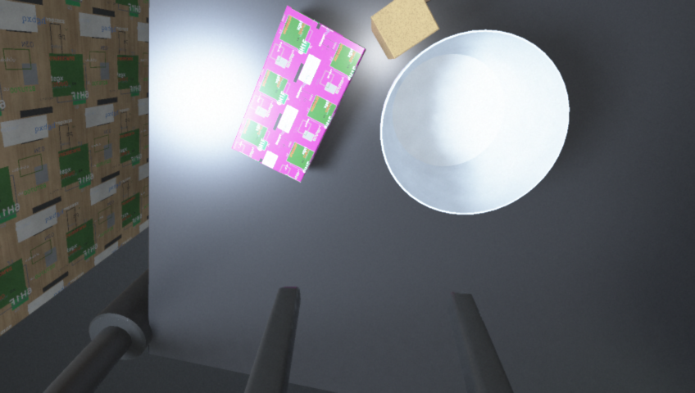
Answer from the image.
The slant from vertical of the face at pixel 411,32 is 90°.
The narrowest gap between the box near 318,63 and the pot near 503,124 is 42 millimeters.
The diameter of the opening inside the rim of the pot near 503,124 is 158 millimeters.
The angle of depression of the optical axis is 69°.
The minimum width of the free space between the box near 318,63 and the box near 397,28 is 15 millimeters.
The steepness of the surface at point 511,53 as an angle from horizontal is 83°.
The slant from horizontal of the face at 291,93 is 0°.
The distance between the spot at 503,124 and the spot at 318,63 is 221 millimeters.
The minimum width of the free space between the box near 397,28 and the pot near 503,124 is 8 millimeters.
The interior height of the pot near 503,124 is 111 millimeters.
